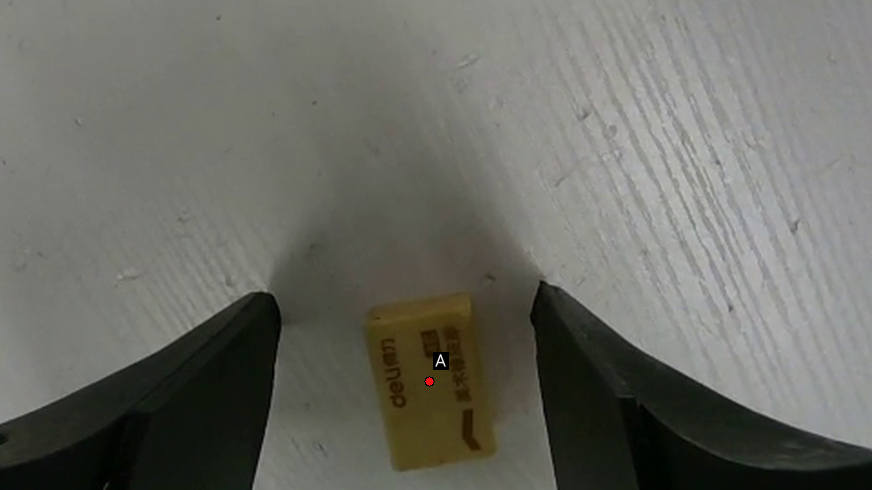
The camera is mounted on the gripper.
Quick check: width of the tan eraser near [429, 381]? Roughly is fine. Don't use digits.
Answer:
two centimetres
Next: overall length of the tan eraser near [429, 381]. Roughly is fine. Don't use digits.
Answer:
three centimetres
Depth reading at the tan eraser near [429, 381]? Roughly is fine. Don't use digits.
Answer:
fourteen centimetres
